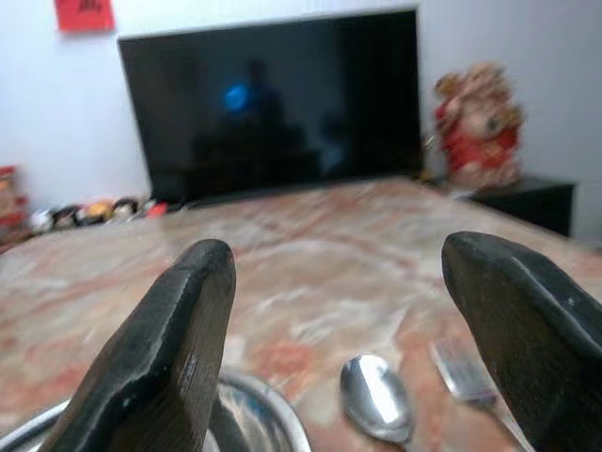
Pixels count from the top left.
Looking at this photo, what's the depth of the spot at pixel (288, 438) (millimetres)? 176
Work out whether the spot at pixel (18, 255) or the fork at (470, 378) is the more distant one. spot at pixel (18, 255)
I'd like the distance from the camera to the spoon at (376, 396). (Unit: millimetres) 226
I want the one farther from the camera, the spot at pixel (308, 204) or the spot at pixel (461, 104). spot at pixel (461, 104)
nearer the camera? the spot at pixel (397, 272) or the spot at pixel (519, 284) spot at pixel (519, 284)
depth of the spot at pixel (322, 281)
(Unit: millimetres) 434
